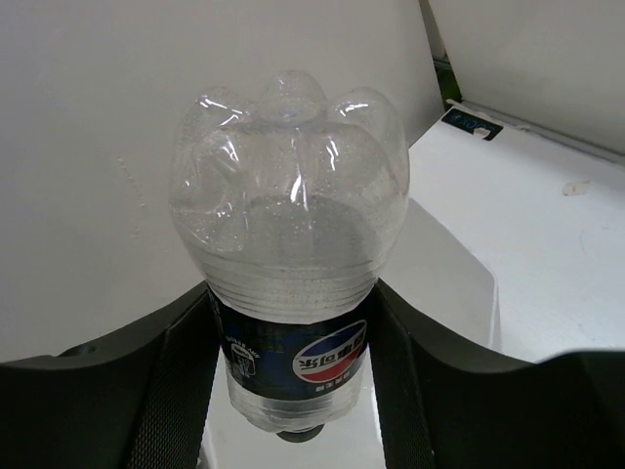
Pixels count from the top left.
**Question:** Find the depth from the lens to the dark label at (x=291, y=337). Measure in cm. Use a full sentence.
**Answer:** Relative to the camera, the dark label at (x=291, y=337) sits at a depth of 11.2 cm.

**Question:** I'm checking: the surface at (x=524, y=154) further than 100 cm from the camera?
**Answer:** No.

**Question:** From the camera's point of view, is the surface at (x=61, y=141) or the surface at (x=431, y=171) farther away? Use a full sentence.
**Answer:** Out of the surface at (x=431, y=171) and the surface at (x=61, y=141), the one further from the camera is the surface at (x=431, y=171).

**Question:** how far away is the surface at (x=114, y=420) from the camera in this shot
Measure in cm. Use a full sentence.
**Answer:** The camera depth at the surface at (x=114, y=420) is 6.5 cm.

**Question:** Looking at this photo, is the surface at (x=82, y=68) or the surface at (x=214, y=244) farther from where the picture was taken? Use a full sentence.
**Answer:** Comparing the surface at (x=82, y=68) with the surface at (x=214, y=244), the object at greater depth is the surface at (x=82, y=68).

